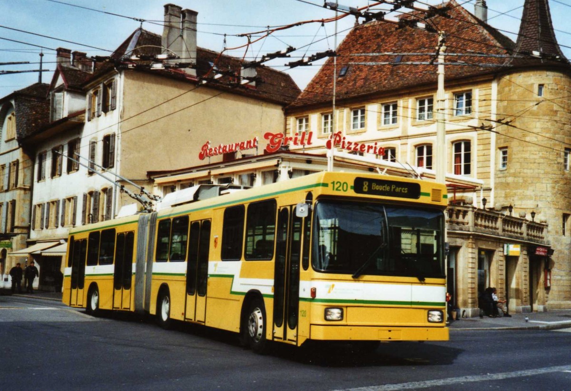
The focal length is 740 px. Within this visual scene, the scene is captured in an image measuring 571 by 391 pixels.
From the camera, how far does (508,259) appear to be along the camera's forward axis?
1383 inches

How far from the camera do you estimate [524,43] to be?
3956cm

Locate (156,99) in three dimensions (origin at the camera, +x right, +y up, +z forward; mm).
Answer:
(-7147, 5291, 40750)

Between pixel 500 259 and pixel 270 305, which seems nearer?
pixel 270 305

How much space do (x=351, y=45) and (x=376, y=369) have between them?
141ft

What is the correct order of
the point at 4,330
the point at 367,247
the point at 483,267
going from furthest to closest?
the point at 483,267, the point at 4,330, the point at 367,247

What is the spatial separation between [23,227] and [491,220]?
112ft

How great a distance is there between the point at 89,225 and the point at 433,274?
14093 mm

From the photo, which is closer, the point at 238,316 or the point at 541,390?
the point at 541,390

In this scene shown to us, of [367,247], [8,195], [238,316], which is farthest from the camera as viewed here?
[8,195]

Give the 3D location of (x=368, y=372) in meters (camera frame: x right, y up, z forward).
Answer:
(1.19, -2.53, 10.55)

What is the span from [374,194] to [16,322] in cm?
1096

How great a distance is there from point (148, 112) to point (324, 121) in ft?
42.9

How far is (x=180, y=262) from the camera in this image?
653 inches

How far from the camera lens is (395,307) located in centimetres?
1128

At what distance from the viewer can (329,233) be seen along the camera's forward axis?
11.0m

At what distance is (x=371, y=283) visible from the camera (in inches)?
437

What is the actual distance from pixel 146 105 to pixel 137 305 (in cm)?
2291

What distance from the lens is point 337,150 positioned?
34500 mm

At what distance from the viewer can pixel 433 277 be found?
1167 centimetres

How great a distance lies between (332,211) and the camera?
11.1 m

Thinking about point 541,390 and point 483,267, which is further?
point 483,267

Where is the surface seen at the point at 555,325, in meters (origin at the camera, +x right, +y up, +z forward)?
(9.69, -4.68, 26.47)
